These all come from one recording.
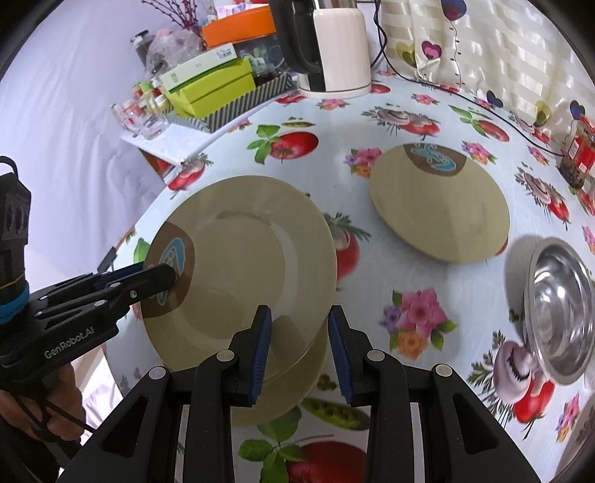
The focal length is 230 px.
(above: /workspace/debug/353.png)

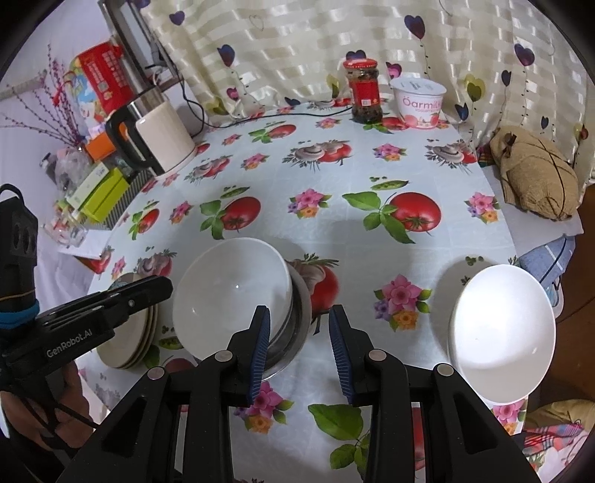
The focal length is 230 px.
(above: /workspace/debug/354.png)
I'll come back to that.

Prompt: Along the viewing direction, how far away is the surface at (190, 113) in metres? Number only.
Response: 0.552

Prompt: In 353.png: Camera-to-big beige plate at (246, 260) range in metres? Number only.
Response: 0.145

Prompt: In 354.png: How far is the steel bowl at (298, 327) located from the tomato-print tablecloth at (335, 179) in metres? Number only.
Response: 0.226

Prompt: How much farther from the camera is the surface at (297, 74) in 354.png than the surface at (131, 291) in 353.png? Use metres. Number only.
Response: 0.315

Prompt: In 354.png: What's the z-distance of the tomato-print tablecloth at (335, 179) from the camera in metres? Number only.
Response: 0.317

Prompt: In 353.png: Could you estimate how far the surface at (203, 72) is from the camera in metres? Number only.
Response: 0.298

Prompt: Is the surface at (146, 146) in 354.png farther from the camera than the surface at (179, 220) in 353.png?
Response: Yes

